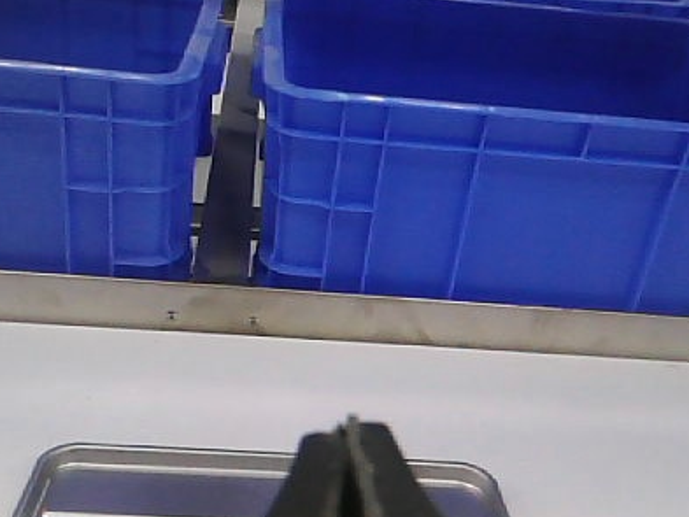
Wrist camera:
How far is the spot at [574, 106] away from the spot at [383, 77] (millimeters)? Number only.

176

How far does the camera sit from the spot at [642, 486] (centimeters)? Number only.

46.7

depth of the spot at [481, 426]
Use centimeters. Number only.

50.6

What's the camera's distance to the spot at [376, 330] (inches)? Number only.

22.3

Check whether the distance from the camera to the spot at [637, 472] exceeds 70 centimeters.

No

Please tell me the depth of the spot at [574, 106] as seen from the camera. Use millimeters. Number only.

782

